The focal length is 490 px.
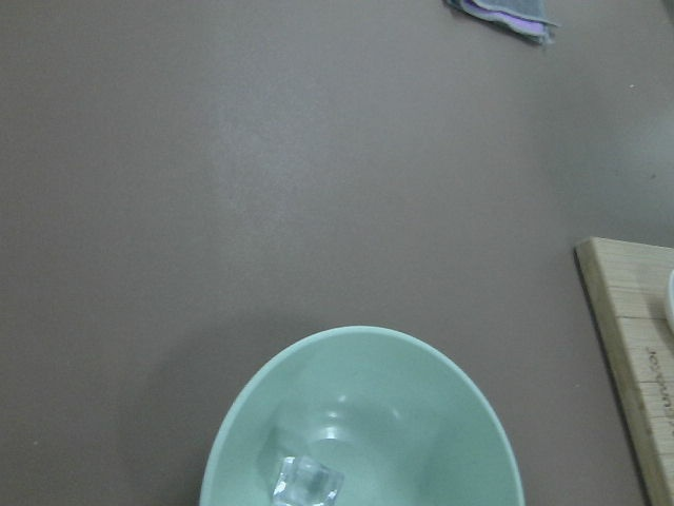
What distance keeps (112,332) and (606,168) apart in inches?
16.65

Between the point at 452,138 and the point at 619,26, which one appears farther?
the point at 619,26

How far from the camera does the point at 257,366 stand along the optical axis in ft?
0.791

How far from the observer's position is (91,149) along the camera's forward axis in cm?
25.2

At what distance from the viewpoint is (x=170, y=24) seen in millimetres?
307

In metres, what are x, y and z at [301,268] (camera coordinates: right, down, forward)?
(-0.020, 0.007, 0.274)

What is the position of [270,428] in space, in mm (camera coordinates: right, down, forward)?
(-30, 77, 220)

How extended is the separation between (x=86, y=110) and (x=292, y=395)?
0.185 meters

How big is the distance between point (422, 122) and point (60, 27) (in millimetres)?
239

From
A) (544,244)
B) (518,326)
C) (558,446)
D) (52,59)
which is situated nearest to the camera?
(52,59)

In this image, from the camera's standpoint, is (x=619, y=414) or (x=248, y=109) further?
(x=619, y=414)

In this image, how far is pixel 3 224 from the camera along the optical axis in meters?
0.221

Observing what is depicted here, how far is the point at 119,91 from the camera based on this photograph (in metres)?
0.273

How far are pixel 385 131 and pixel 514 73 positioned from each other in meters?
0.178

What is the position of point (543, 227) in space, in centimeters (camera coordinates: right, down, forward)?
(15.6, -2.2, 37.1)

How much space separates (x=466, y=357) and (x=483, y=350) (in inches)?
0.59

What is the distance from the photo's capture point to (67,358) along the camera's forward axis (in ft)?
0.687

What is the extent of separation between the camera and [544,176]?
39.8 centimetres

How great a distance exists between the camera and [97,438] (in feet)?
0.662

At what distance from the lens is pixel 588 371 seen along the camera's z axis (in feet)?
1.078

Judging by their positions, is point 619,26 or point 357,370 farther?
point 619,26

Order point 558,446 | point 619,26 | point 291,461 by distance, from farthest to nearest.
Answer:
point 619,26 > point 558,446 > point 291,461

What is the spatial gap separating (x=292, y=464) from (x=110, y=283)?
0.119 metres
